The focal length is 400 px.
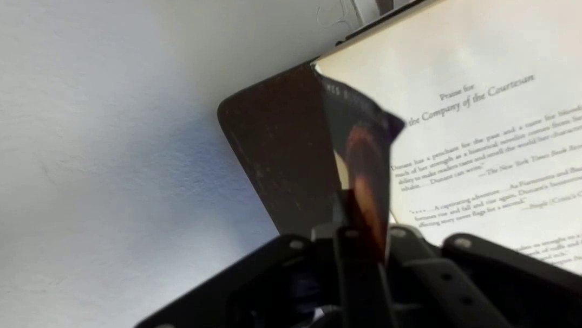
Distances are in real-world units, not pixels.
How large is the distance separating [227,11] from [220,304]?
796mm

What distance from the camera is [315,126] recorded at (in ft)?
1.229

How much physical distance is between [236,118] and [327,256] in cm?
33.8

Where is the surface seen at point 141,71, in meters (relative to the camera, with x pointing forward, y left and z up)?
(0.665, 0.251, 0.156)

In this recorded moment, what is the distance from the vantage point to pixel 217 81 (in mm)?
770

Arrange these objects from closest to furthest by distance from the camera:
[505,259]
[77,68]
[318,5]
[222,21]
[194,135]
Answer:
1. [505,259]
2. [77,68]
3. [194,135]
4. [222,21]
5. [318,5]

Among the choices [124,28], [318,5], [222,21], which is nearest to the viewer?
[124,28]

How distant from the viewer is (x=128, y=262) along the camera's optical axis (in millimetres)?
618

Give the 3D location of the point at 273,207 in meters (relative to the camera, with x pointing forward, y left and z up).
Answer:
(0.497, 0.022, -0.054)

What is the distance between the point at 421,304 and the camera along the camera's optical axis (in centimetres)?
9.8

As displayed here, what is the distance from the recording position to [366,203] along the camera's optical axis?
13.3 cm

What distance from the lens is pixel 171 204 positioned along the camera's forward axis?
67.8 centimetres

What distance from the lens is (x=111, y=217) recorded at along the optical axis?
23.89 inches

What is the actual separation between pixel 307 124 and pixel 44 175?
40.5cm

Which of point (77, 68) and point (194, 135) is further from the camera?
point (194, 135)

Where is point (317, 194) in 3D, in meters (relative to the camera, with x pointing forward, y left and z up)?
(0.429, -0.028, -0.033)

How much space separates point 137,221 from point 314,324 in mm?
601

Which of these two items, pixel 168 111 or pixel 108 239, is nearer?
pixel 108 239

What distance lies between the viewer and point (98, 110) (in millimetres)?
610

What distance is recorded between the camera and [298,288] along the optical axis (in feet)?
0.398

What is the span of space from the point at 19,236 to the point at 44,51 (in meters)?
0.262

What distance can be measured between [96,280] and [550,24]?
24.31 inches

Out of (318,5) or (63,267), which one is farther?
(318,5)
